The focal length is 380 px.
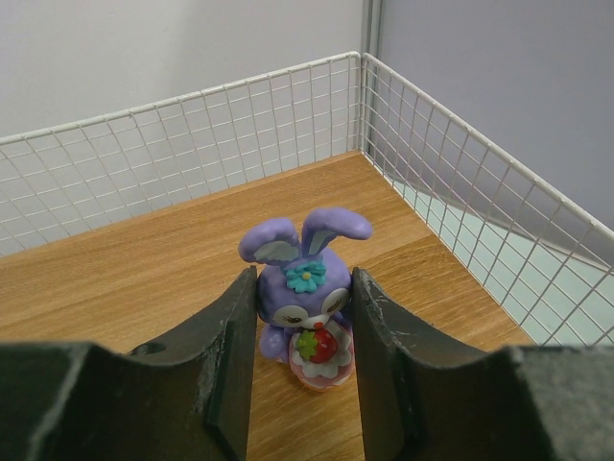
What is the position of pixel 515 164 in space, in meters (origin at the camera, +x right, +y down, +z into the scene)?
(0.084, -0.028, 0.152)

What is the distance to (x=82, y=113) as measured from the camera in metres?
0.40

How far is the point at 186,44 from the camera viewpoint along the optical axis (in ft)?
1.50

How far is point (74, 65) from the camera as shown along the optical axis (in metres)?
0.37

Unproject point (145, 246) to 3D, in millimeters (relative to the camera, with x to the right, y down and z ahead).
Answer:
(-99, 8, 223)

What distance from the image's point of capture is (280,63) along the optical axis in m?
0.60

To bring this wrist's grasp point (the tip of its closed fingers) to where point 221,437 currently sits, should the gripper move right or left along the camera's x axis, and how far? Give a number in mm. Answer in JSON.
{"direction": "left", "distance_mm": 17}

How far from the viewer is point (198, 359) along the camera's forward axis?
2.52 inches

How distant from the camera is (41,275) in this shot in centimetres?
21.2

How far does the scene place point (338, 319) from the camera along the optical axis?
14.4cm

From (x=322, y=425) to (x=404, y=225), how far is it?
0.400 feet

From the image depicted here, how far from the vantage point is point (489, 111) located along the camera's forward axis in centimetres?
70.6

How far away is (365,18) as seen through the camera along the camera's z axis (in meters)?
0.72

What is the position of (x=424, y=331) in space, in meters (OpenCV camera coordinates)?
(0.026, 0.022, 0.085)

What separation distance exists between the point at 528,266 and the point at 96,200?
2.350 feet

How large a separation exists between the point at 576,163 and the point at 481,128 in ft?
0.58

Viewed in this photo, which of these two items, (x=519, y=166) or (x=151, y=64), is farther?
(x=151, y=64)

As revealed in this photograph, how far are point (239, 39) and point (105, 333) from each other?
460mm

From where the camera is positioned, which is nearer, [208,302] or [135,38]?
[208,302]

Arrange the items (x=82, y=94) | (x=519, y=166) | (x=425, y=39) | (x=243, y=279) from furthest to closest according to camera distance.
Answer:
(x=425, y=39), (x=82, y=94), (x=519, y=166), (x=243, y=279)

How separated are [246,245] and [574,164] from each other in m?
0.76

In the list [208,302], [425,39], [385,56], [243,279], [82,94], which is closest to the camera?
[243,279]

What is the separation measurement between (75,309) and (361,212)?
16.8 centimetres

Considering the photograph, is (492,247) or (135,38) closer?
(135,38)

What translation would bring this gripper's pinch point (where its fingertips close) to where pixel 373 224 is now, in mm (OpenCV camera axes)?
(40, -23, 77)

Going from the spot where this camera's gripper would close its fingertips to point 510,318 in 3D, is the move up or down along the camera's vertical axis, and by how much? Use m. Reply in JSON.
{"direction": "down", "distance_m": 0.023}

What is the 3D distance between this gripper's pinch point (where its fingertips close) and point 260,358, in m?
0.05
